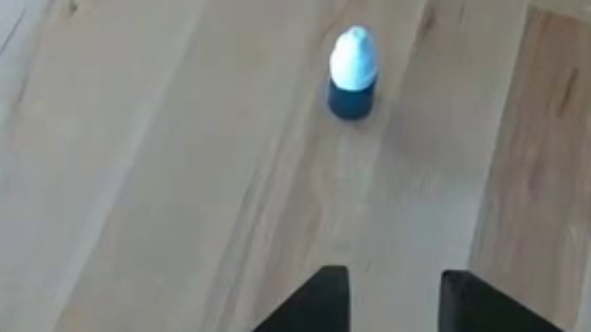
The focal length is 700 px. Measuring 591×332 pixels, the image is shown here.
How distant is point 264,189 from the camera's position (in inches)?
10.81

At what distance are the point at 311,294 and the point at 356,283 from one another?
16.9 cm

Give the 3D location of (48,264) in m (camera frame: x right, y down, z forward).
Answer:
(-0.092, 0.037, 0.264)

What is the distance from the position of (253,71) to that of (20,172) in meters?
0.101

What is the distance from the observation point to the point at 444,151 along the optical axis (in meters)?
0.280

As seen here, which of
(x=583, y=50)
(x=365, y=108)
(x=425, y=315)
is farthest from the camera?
(x=583, y=50)

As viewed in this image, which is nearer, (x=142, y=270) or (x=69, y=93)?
(x=142, y=270)

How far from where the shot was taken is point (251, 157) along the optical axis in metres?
0.280

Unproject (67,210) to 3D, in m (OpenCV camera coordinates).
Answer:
(-0.087, 0.018, 0.272)

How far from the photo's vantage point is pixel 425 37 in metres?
0.302

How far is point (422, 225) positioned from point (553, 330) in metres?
0.188

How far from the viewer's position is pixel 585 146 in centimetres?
27.9

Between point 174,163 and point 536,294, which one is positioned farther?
point 174,163

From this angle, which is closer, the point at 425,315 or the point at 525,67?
the point at 425,315

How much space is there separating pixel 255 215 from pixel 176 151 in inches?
1.67

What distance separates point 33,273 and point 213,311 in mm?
69

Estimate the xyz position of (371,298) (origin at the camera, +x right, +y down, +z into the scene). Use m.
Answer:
(0.028, 0.050, 0.256)

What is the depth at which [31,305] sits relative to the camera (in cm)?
25.7

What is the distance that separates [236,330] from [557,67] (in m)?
0.175

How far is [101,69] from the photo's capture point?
0.977 feet

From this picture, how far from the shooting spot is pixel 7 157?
0.925ft

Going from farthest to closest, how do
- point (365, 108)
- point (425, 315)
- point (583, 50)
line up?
point (583, 50) → point (365, 108) → point (425, 315)

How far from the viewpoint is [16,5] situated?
1.023ft
